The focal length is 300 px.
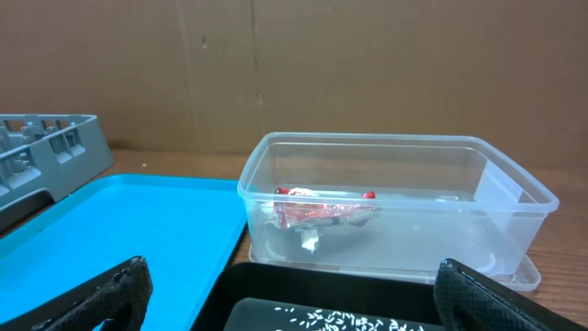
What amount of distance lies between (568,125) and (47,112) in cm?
108.9

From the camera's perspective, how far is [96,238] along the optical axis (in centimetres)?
39.8

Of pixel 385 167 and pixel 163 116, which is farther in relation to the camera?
pixel 163 116

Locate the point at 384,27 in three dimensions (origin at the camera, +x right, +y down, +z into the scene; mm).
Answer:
(161, -237, 512)

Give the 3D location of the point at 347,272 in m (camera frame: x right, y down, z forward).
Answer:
(0.062, 0.119, 0.326)

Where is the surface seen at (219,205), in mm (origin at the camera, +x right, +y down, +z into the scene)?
(-113, 65, 467)

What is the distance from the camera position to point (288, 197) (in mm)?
294

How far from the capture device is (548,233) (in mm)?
387

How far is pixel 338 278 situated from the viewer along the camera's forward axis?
11.14 inches

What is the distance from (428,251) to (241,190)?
0.20 meters

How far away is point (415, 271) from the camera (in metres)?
0.32

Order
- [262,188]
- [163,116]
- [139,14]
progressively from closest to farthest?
[262,188]
[139,14]
[163,116]

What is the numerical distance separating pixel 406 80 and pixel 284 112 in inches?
9.40

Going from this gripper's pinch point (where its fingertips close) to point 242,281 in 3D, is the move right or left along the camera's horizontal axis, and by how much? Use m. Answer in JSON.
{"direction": "left", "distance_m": 0.049}

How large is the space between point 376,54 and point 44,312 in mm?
563

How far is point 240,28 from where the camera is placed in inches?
21.59

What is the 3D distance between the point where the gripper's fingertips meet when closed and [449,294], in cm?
4.8

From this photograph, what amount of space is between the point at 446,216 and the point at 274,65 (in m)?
0.41

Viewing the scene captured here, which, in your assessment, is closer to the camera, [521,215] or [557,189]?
[521,215]

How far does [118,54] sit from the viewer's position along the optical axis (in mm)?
606

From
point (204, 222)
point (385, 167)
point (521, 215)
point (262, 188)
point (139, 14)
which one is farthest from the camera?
point (139, 14)

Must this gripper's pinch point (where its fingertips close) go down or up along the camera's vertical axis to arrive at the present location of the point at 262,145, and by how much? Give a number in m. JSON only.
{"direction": "up", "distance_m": 0.060}

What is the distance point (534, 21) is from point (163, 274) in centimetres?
66.0

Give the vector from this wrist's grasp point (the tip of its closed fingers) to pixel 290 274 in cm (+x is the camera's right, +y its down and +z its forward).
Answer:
(0.0, 7.3, 19.7)

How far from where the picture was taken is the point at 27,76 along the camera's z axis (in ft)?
2.17

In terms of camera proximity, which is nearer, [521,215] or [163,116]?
[521,215]

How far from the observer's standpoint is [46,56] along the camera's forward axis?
2.080ft
